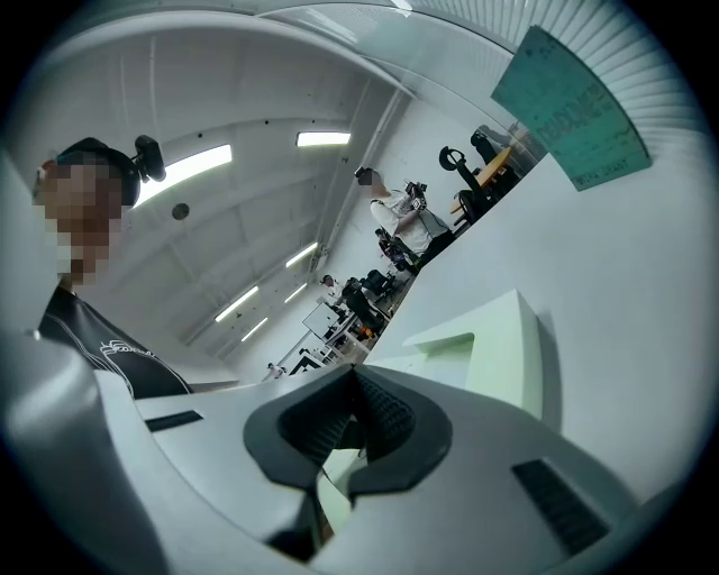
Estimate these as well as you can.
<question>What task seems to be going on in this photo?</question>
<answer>Someone seems to be using a gripper to handle pale green pieces on a white surface.</answer>
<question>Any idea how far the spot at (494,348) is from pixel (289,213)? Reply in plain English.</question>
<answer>My estimate is 5.20 meters.</answer>
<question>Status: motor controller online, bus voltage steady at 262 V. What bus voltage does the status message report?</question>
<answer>262 V</answer>
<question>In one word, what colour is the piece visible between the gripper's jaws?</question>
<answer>Green</answer>
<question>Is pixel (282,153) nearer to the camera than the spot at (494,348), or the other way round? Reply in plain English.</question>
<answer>The spot at (494,348).</answer>
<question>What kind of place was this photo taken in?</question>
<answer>It was taken in a large indoor workspace with white walls, bright ceiling lights and several people at work.</answer>
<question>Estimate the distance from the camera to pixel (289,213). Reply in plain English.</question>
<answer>Close to 4.43 meters.</answer>
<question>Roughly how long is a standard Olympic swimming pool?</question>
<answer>A standard Olympic swimming pool is 50 metres long.</answer>
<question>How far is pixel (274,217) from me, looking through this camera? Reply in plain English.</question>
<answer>About 4.03 meters from the camera.</answer>
